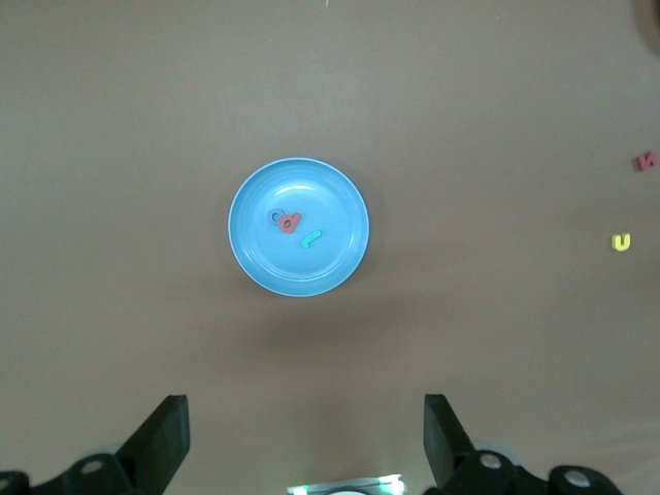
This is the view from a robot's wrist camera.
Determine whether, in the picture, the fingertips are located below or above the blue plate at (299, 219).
below

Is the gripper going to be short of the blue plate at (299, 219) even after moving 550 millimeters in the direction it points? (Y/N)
N

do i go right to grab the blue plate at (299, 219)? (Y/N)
N

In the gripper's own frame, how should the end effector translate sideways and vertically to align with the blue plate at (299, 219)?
left by 39 millimeters, up by 73 millimeters

